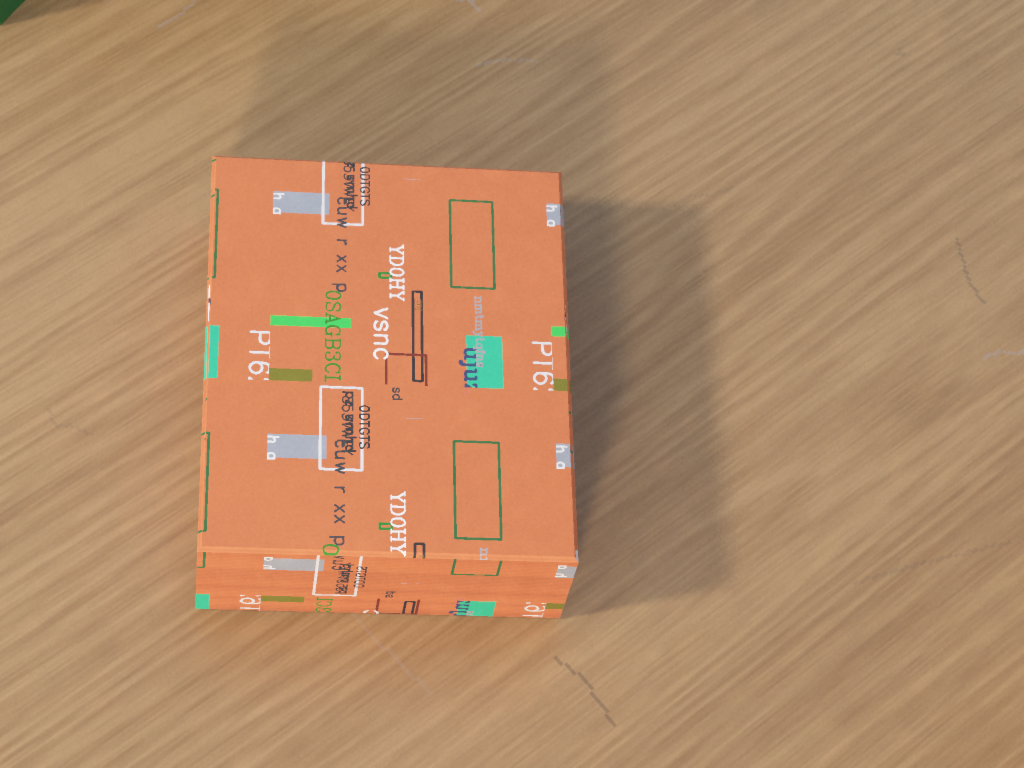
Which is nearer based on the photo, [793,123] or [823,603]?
[823,603]

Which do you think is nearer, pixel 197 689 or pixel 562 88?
pixel 197 689

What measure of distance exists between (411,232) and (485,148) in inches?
2.01

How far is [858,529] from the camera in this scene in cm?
50.6

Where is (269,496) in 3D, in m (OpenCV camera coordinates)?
(-0.045, 0.021, 0.464)

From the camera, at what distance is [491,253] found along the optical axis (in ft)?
1.628

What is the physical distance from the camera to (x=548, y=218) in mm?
502

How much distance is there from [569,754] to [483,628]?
0.098 feet

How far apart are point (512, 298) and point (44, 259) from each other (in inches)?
3.87

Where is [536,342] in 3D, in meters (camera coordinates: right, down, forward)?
(0.005, -0.008, 0.488)

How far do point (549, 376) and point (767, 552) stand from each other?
5.8 centimetres

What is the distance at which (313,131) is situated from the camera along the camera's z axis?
1.764 ft

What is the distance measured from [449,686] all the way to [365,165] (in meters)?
0.105

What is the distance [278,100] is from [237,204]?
0.053 metres

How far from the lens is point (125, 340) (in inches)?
19.97

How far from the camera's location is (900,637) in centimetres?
49.6

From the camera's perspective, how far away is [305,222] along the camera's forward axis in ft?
1.623

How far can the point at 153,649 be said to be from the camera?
18.72 inches

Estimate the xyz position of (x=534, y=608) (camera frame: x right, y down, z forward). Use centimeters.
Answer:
(0.4, 4.3, 48.4)

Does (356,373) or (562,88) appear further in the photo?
(562,88)

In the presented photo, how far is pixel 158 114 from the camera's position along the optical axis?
1.755 feet
